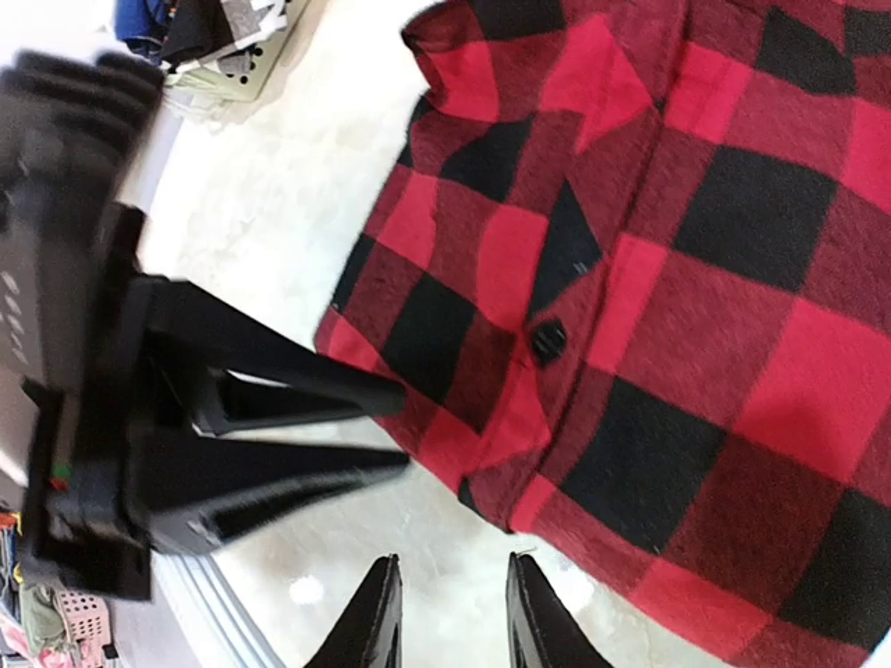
Q1. What's the forward offset of the plaid shirt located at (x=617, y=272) from the fingertips along the tool axis, in cm?
A1. Depth-wise, along the approach, the plaid shirt lies in front of the fingers by 6.8 cm.

Q2. In the picture from the camera on the wrist, what's the up/down difference between the plaid shirt and the gripper's direction line, in cm?
A2. The gripper-frame vertical offset from the gripper line to the plaid shirt comes out to 4.7 cm up.

Q3. does the tool need to go right to center on the plaid shirt
A3. yes

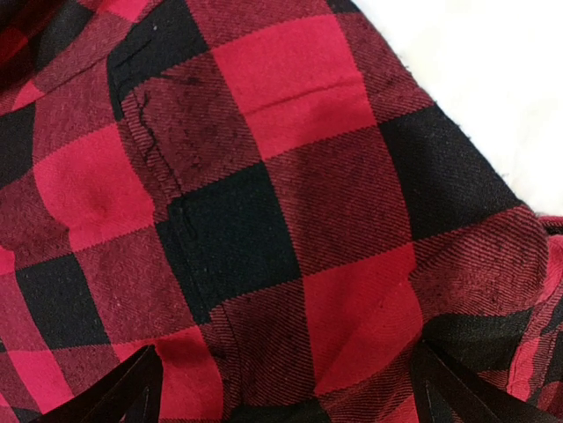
Q4. What's the forward offset of the shirt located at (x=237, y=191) from the fingertips along the tool axis, in cm?
A4. Depth-wise, along the approach, the shirt lies in front of the fingers by 2.1 cm.

Q5. In the picture from the camera on the wrist, what's the up/down difference between the shirt and the gripper's direction line, in cm?
A5. The gripper-frame vertical offset from the gripper line to the shirt comes out to 5.4 cm up.

Q6. does the tool need to go right to center on the shirt
A6. no

